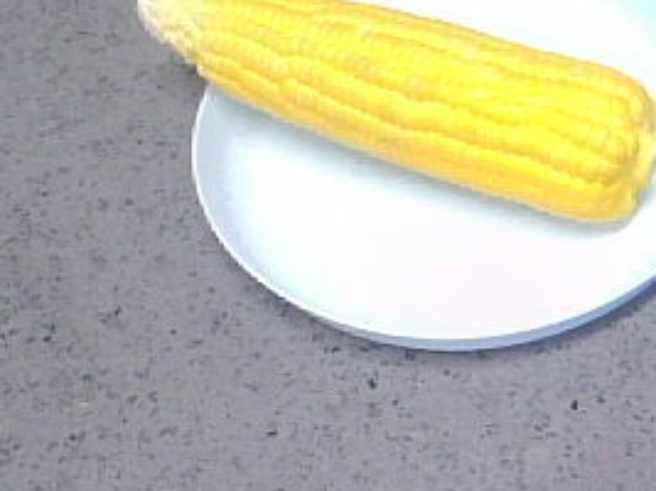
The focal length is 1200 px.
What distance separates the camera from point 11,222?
1.415 feet

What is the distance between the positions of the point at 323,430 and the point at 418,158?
9.0 centimetres

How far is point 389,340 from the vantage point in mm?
355

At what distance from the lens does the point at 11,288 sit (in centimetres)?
41.2

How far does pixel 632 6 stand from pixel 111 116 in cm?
19.3

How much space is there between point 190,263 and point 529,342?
0.119 m

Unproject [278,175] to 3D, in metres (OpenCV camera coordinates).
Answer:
(-0.016, -0.024, 0.415)

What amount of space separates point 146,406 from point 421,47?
0.451 ft

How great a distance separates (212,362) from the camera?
0.378 m

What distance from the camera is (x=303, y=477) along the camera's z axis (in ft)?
1.136

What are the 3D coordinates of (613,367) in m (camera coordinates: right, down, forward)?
(0.084, 0.036, 0.350)

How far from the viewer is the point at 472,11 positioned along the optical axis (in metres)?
0.450

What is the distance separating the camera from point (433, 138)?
0.370 m

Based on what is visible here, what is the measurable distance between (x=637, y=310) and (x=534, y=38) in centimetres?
12.5

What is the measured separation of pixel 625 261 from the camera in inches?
14.39

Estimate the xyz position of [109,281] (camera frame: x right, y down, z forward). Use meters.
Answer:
(-0.071, 0.012, 0.407)

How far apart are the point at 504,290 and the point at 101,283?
13.3 centimetres

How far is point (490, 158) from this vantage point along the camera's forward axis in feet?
1.192
